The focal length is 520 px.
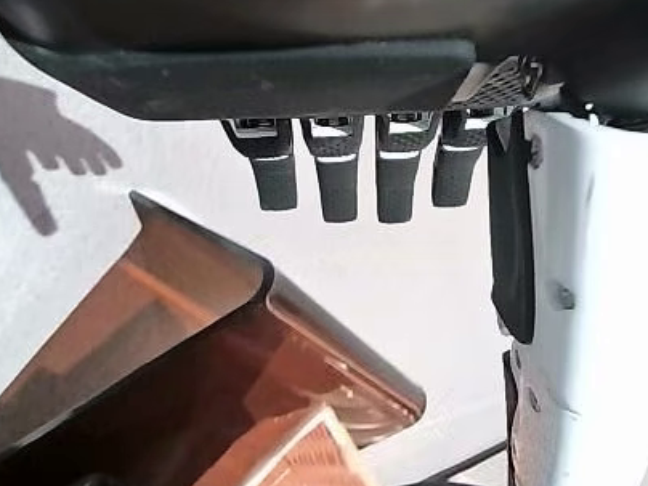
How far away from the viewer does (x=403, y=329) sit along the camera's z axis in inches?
39.88

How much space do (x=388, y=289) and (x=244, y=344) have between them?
0.61 m

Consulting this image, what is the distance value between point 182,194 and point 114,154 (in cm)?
9.1

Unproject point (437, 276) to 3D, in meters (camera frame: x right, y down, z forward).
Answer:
(0.238, 0.072, 1.060)

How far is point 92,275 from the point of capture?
23.18 inches

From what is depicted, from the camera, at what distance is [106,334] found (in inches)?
23.98

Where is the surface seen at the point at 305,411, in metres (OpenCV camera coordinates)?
(-0.011, 0.113, 0.344)

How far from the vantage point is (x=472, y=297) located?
3.851 feet

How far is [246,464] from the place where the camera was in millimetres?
321

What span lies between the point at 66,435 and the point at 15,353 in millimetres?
175

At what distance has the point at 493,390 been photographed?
1348mm

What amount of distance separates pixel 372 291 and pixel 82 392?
49.1cm

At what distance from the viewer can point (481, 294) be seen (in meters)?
1.21

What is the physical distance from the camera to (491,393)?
1.35 metres

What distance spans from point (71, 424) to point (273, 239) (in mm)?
391

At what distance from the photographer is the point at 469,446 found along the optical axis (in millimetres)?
1310

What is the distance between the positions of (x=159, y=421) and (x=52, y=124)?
317mm

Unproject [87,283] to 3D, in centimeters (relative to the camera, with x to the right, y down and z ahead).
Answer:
(-25.6, 4.5, 58.7)

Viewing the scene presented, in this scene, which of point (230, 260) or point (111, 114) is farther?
point (111, 114)
